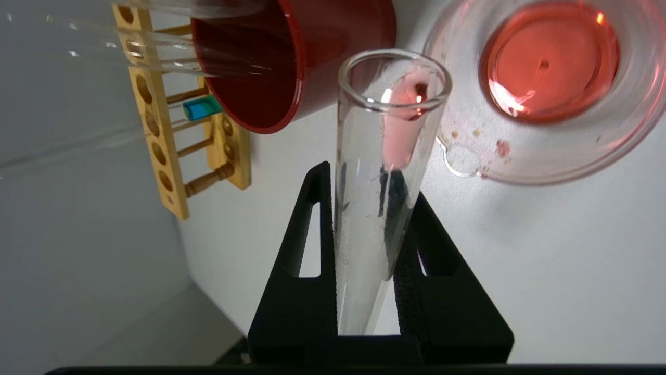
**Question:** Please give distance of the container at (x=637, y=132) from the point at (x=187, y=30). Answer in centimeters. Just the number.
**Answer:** 31.9

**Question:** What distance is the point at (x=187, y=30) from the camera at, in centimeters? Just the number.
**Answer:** 29.2

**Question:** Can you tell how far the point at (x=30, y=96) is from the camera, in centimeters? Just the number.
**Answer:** 37.2

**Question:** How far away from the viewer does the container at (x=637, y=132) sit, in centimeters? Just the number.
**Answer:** 14.9

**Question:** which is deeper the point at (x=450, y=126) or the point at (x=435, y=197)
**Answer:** point at (x=435, y=197)

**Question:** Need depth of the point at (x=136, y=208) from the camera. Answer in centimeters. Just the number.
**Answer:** 55.2

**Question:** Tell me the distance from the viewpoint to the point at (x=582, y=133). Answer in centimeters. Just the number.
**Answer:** 16.3

